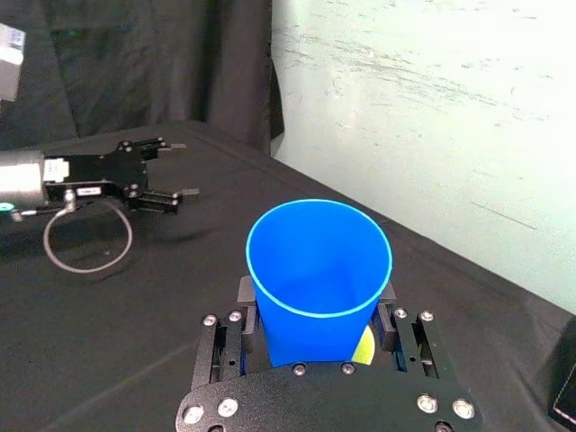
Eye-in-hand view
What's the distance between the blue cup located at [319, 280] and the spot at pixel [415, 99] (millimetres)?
647 millimetres
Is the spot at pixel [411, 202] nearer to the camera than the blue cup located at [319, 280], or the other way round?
the blue cup located at [319, 280]
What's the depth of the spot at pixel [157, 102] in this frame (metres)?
0.819 metres
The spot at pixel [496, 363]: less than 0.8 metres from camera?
yes
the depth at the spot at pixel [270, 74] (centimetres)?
92.9 centimetres
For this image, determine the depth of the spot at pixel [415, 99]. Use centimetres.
72.8 centimetres
